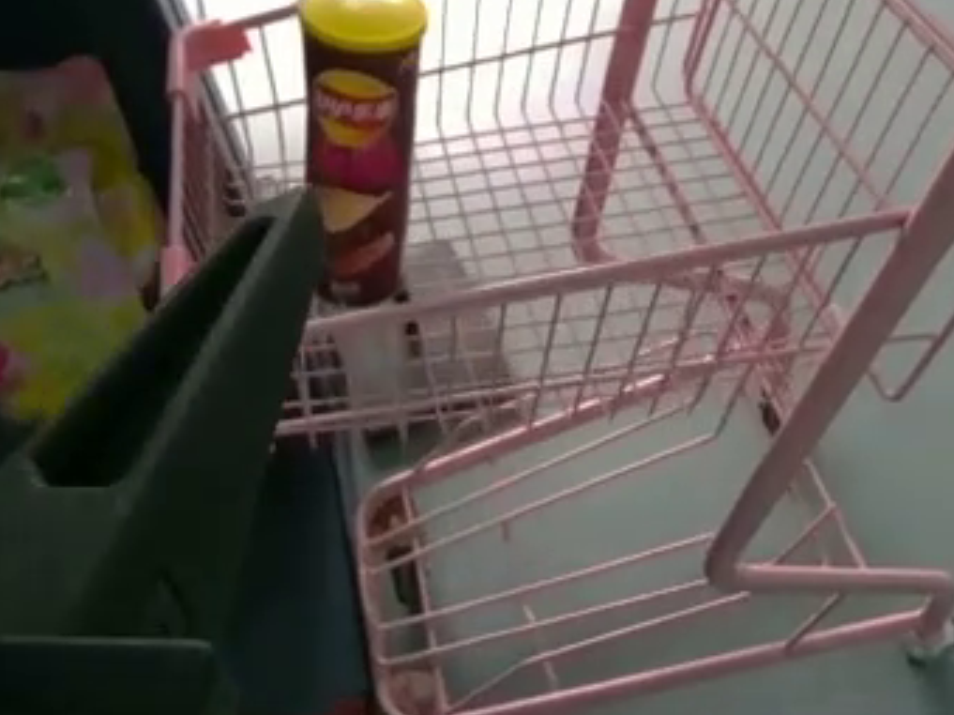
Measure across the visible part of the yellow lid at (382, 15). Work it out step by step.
True span ~ 6.3 cm
Edge pixels: (302, 15), (426, 15)
Apparent span = 426 - 302 = 124 px
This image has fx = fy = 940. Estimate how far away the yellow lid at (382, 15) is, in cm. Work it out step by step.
Depth = focal length * true span / apparent span = 940 * 6.3 / 124 = 47.8 cm
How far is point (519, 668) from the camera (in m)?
0.981
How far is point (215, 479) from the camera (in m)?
0.092
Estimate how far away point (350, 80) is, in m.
0.497
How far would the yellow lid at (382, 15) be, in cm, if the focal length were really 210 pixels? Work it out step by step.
Depth = focal length * true span / apparent span = 210 * 6.3 / 124 = 10.7 cm
